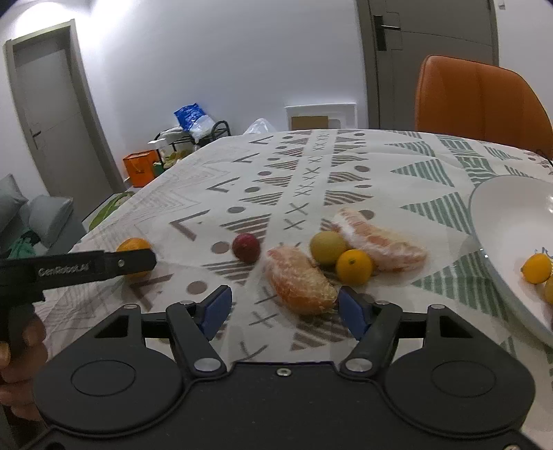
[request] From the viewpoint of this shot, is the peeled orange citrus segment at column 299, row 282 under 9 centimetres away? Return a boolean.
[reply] false
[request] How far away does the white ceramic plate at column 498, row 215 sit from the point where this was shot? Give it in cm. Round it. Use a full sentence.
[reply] Measured from the camera, the white ceramic plate at column 498, row 215 is 17 centimetres away.
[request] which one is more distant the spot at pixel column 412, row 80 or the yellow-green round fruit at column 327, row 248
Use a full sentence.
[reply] Out of the spot at pixel column 412, row 80 and the yellow-green round fruit at column 327, row 248, the one further from the camera is the spot at pixel column 412, row 80.
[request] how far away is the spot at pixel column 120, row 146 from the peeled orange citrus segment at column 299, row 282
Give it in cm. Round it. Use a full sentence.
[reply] The 3D distance between the peeled orange citrus segment at column 299, row 282 and the spot at pixel column 120, row 146 comes to 285 centimetres.
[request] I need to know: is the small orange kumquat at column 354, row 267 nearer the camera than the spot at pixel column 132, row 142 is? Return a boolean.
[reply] true
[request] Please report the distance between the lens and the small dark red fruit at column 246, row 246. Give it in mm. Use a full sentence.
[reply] The distance between the lens and the small dark red fruit at column 246, row 246 is 200 millimetres.
